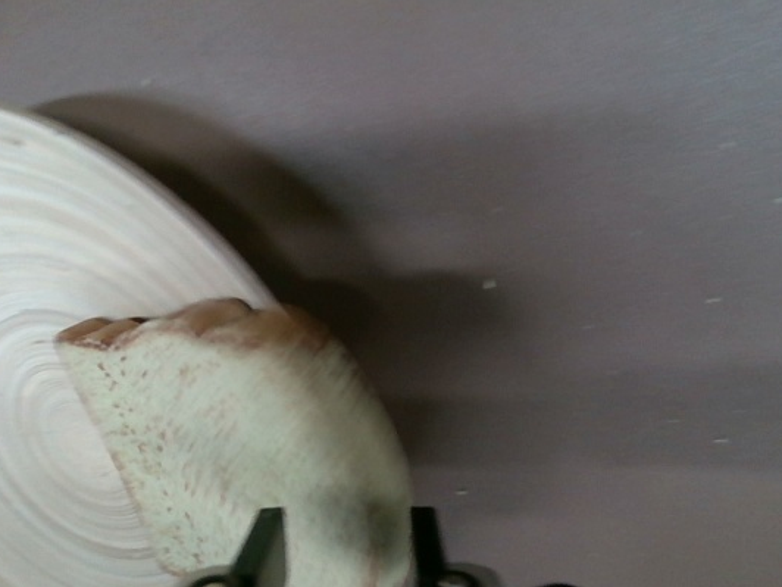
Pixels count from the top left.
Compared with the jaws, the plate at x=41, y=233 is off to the left.
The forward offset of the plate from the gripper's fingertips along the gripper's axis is 69 mm.
